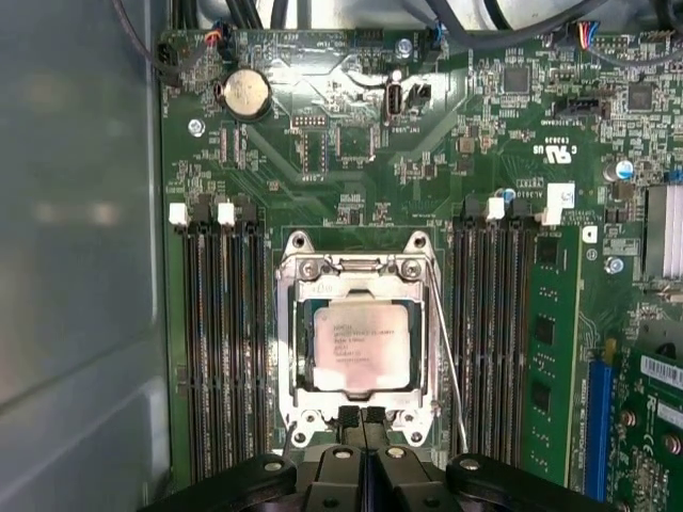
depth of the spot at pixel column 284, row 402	20 centimeters
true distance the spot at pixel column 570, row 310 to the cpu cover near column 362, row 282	9 centimeters
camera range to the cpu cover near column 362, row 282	19 centimeters
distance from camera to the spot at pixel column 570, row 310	17 centimeters
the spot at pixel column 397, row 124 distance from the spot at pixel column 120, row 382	16 centimeters
